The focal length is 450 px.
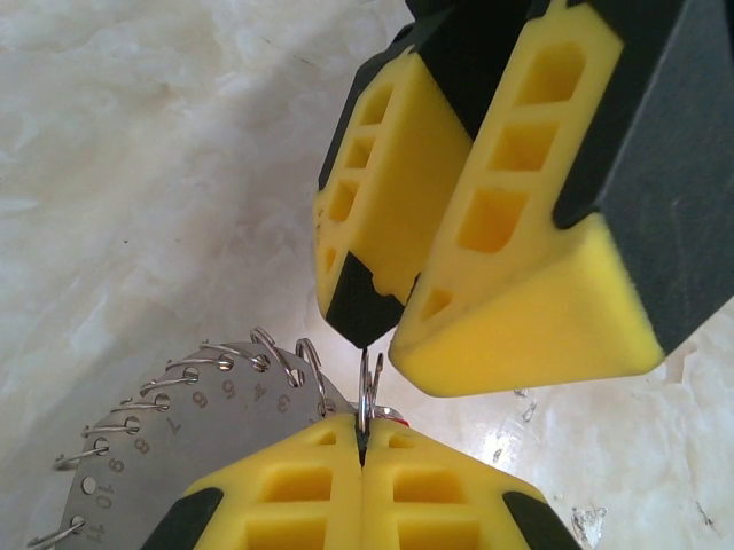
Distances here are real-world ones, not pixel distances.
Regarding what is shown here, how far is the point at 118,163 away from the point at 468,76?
0.158 meters

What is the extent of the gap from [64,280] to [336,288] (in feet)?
0.414

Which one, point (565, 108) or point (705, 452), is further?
point (705, 452)

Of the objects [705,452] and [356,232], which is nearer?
[356,232]

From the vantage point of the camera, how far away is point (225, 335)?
0.173 metres

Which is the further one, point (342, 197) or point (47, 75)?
point (47, 75)

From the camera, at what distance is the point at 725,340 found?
243mm

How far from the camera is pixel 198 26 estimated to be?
0.246m

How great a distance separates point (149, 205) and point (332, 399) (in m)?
0.131

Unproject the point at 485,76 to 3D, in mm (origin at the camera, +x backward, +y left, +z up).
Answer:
(-107, -30, 48)

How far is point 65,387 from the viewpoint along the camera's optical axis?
150mm

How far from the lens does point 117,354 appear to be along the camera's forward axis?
159 millimetres

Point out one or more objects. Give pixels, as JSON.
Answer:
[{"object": "keyring", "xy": [124, 427]}]

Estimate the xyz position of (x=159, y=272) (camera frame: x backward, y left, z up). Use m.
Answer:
(-0.177, 0.079, 0.003)

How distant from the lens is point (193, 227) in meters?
0.190

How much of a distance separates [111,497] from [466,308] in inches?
3.51

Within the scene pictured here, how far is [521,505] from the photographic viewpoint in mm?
60

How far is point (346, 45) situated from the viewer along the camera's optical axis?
0.272 m
